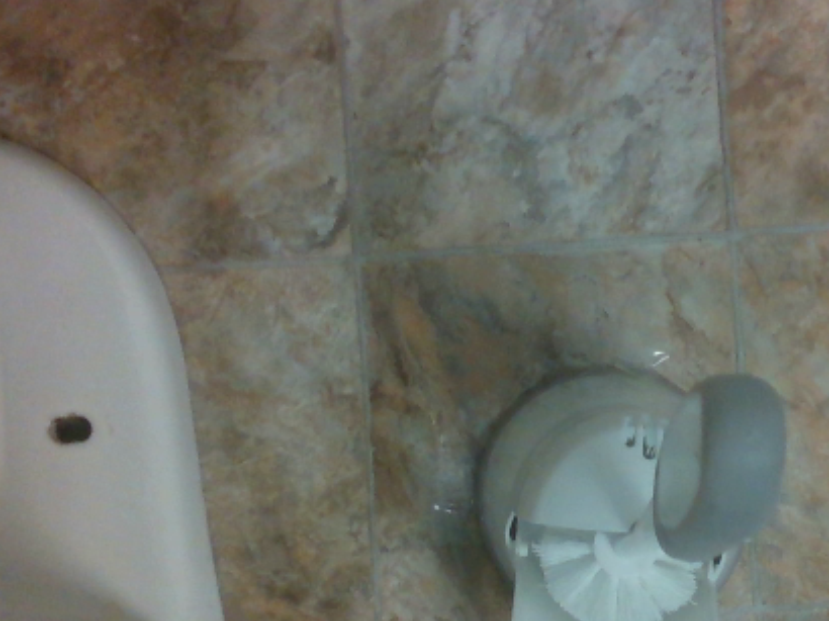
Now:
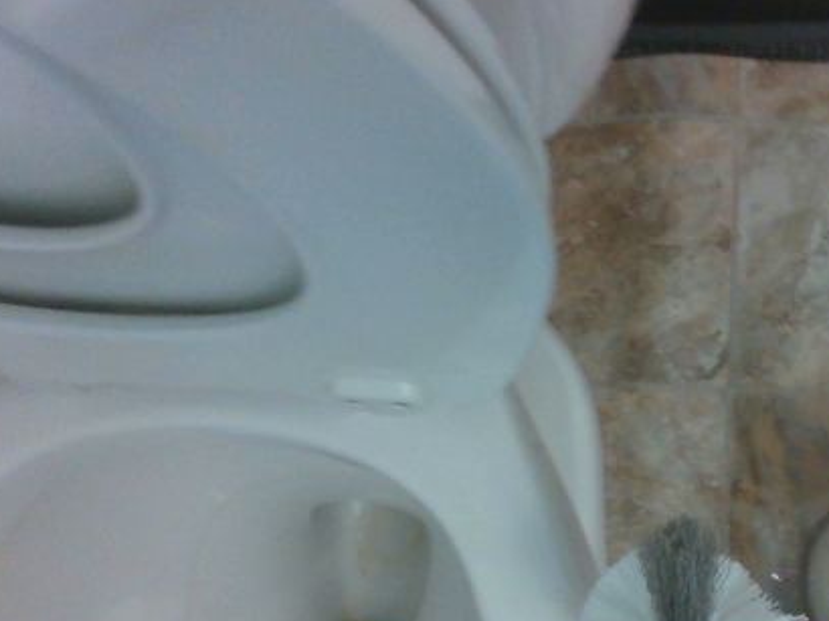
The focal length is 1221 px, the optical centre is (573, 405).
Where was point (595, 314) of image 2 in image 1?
[153, 169]
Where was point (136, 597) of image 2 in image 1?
out of view
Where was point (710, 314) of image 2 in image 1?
[318, 155]
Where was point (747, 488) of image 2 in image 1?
[391, 391]
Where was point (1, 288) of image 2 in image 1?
out of view
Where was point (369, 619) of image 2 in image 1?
out of view
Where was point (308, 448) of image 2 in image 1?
out of view
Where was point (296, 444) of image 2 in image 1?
out of view
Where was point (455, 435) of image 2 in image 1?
out of view
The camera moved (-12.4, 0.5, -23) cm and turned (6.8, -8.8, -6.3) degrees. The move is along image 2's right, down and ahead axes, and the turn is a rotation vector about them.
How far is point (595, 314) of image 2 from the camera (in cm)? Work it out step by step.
In image 1: (153, 169)
Lens distortion: small
With the camera's turn undone = (153, 169) rotated by (-6.8, 8.8, 6.3) degrees = (378, 291)
Parallax in x = 378 − 595 = -217 px
Pixels from centre = 378 − 573 = -195 px
Depth = (focal length × move right − pixels from centre × move ahead) ÷ parallax = (1221 × (-12.4) − (-195) × (-23)) ÷ (-217) = (-15140.4 − 4485) ÷ (-217) = -19625.4 ÷ (-217) = 90.4 cm
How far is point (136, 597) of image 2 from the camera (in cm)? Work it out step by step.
In image 1: out of view, so can't triangulate
Depth by eye ≈ 68.9 cm
